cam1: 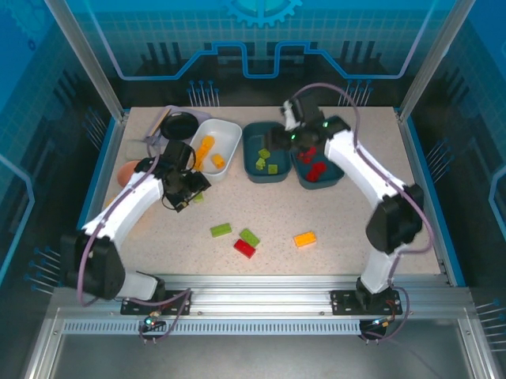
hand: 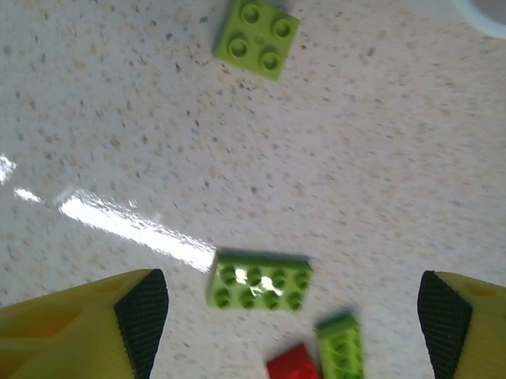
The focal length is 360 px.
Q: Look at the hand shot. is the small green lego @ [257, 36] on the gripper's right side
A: no
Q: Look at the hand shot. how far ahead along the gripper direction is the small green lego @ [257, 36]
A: 10.8 centimetres forward.
